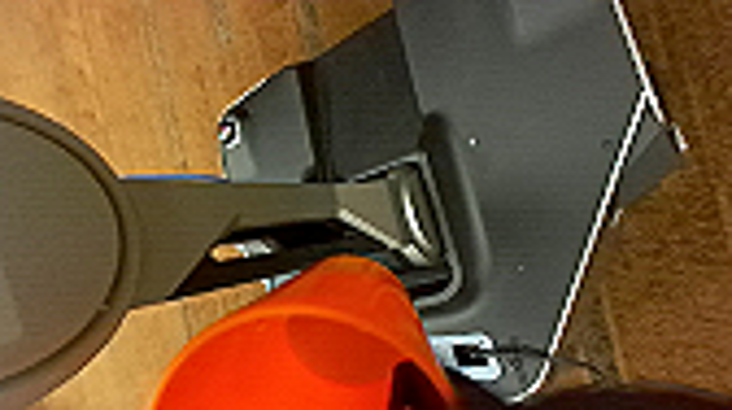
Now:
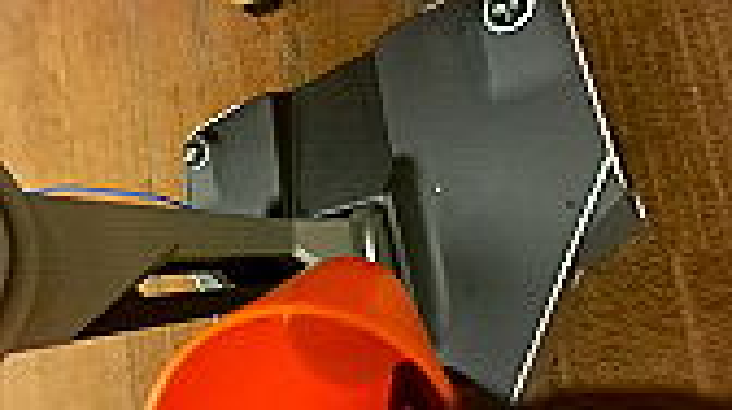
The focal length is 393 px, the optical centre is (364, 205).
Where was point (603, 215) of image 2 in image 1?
[639, 155]
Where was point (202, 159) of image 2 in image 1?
[234, 136]
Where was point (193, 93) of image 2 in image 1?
[216, 73]
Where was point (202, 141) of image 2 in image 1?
[233, 119]
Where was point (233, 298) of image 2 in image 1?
[290, 259]
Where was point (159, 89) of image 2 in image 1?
[181, 72]
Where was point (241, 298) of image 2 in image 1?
[297, 260]
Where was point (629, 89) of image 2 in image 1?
[666, 18]
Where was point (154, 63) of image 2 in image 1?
[174, 46]
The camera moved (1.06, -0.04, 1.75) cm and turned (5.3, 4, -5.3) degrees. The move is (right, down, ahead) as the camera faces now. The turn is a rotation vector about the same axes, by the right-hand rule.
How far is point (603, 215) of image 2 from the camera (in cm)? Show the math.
Match in image 1: (639, 155)
Lens distortion: small
Without the rotation = (639, 155) rotated by (-5.3, -4, 5.3) degrees = (601, 216)
Disparity in x = 601 − 603 = -2 px, too small to triangulate
Estimated depth ≈ 38.7 cm
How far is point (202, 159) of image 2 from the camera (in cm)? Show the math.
Match in image 1: (234, 136)
Lens distortion: small
Without the rotation = (234, 136) rotated by (-5.3, -4, 5.3) degrees = (210, 159)
Disparity in x = 210 − 202 = 8 px, too small to triangulate
Estimated depth ≈ 68.6 cm
